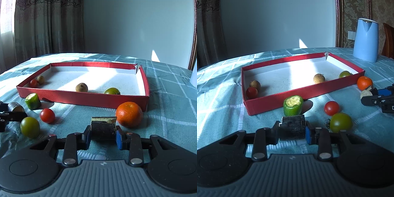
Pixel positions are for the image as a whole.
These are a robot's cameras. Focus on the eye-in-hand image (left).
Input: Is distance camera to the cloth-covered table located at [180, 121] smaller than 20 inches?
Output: yep
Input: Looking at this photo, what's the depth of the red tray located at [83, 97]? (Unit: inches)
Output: about 8.5 inches
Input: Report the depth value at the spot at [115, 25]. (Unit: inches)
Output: about 39.8 inches
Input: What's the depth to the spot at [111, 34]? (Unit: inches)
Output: about 42.7 inches
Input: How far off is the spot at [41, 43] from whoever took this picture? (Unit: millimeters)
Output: about 880 millimeters
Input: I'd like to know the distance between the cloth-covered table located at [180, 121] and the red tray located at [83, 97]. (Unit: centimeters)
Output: about 20.0 centimeters
